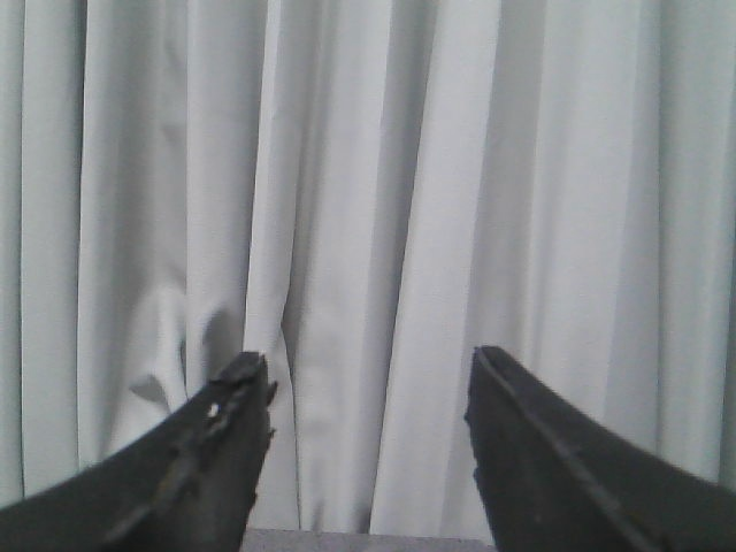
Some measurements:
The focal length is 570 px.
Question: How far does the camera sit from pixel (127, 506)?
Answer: Estimated at 5.9 centimeters.

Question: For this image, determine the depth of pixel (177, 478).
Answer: Roughly 6.7 centimeters from the viewpoint.

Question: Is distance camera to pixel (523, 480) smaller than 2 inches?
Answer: No

